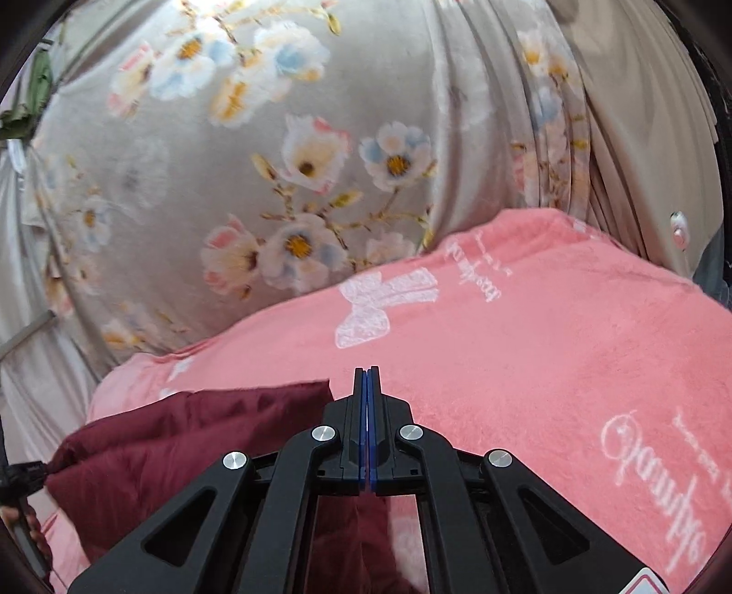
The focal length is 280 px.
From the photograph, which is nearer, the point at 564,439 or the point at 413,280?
the point at 564,439

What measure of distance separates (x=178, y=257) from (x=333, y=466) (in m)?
0.726

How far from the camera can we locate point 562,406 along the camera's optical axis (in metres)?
0.229

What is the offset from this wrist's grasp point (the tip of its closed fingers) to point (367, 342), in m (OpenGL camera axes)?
(-0.002, -0.026, -0.363)

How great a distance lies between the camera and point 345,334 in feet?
1.746

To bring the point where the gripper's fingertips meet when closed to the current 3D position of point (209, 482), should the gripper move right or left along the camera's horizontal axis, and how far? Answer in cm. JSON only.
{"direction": "left", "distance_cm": 4.2}

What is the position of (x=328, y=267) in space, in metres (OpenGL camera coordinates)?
(-0.101, 0.102, -0.719)

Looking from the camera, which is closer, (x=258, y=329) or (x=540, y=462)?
(x=540, y=462)

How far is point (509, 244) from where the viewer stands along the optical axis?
584 mm

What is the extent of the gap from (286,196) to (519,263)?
52.3 centimetres

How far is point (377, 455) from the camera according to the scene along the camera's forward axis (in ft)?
0.245

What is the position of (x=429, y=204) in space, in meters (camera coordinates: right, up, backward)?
(0.151, 0.250, -0.648)

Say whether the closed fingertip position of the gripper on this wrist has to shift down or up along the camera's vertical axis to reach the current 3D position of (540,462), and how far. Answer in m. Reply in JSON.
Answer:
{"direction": "down", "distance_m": 0.103}

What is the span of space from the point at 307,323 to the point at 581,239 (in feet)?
2.159

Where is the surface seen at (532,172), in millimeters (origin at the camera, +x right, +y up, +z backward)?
(419, 341, -574)

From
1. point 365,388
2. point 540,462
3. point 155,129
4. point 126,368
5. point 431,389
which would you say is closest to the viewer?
point 365,388

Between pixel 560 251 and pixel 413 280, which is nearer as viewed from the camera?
pixel 560 251

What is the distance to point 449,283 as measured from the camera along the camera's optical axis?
57.3 centimetres

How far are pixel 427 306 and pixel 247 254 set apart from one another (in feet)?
1.459

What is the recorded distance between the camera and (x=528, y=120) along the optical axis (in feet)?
1.605

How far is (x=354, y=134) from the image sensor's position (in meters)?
0.545

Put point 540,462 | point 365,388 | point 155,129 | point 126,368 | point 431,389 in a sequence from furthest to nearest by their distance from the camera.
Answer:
point 126,368 > point 155,129 > point 431,389 > point 540,462 > point 365,388

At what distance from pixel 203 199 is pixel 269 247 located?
0.206 meters

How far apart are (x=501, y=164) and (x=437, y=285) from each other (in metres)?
0.353

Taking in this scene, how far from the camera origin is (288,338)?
58.8cm

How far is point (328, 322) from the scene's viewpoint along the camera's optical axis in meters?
0.590

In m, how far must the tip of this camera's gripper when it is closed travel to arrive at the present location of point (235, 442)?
0.107
